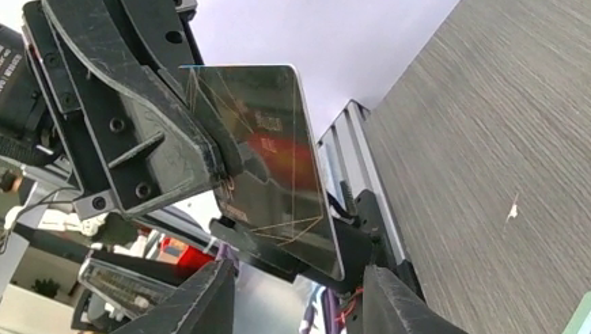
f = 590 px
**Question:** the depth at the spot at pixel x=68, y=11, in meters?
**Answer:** about 0.244 meters

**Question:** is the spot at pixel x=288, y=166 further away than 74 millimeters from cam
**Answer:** yes

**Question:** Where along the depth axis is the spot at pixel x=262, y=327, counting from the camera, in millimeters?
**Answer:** about 703 millimeters

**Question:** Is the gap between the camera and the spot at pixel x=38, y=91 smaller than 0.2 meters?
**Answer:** no

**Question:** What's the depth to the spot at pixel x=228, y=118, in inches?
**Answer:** about 6.9 inches

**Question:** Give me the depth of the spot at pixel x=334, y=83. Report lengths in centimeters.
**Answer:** about 77.9 centimeters

